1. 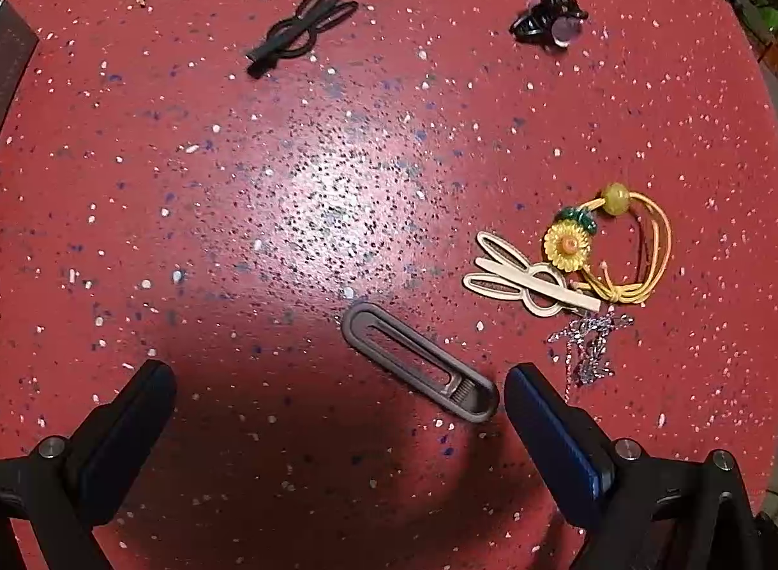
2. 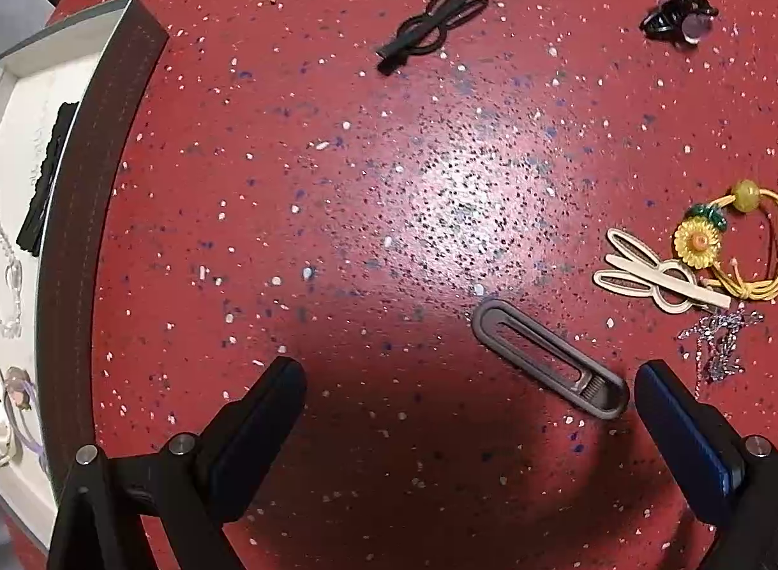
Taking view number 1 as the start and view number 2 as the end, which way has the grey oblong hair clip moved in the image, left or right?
right
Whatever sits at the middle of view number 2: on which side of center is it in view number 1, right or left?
left
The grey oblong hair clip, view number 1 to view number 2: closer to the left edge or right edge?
right edge
